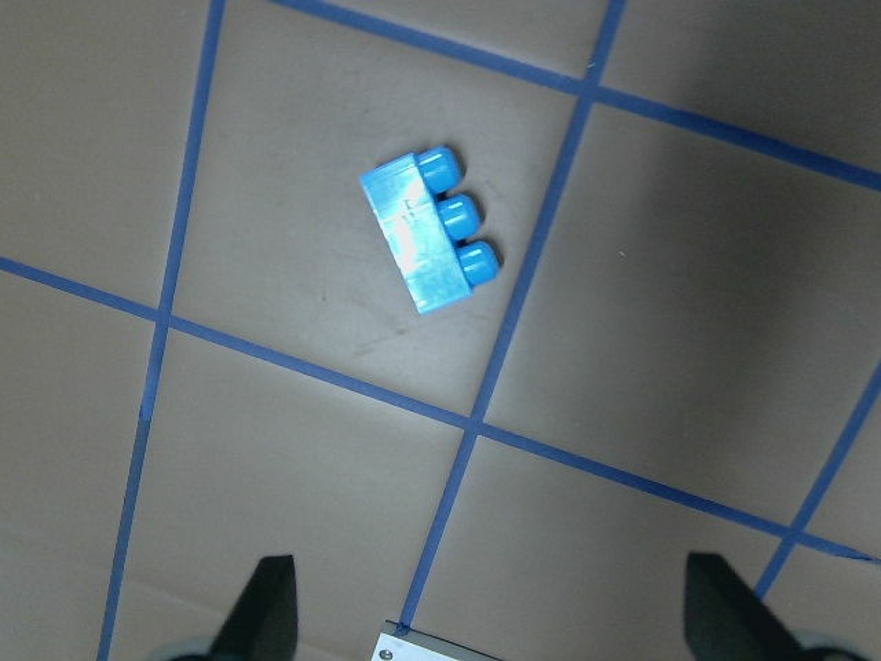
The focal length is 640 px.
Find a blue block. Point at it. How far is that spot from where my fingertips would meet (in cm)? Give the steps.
Where the fingertips would meet: at (493, 562), depth ≈ 16.0 cm
Blue block: at (427, 227), depth ≈ 39.5 cm
Ahead = object depth − fingertip depth = 39.5 − 16.0 = 23.5 cm
Right of the fingertips ≈ -2.3 cm
Down from the fingertips ≈ -12.3 cm
Distance = √(ahead² + right² + down²) = √(23.5² + (-2.3)² + (-12.3)²) = 26.6 cm
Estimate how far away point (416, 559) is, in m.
0.498
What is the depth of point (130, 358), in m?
0.478
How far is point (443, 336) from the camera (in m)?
0.446
